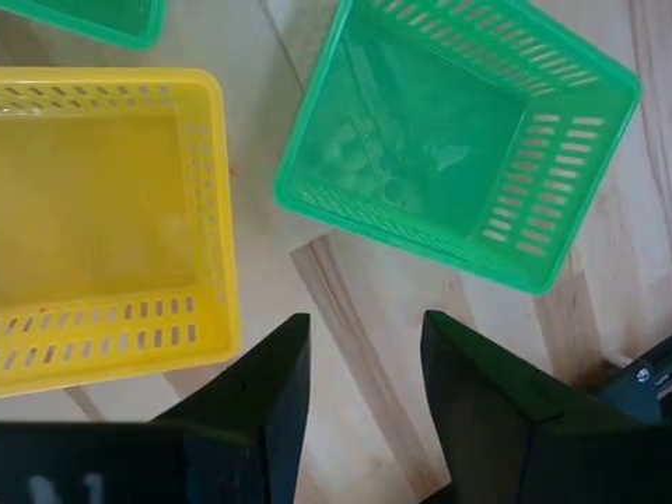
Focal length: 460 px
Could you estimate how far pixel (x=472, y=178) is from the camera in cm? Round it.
27
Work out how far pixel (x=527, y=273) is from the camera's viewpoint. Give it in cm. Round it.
24
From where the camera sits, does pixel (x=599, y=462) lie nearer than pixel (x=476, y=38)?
Yep
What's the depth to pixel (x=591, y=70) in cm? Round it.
21
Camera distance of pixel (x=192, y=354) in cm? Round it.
19
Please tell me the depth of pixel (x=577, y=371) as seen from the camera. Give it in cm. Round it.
34
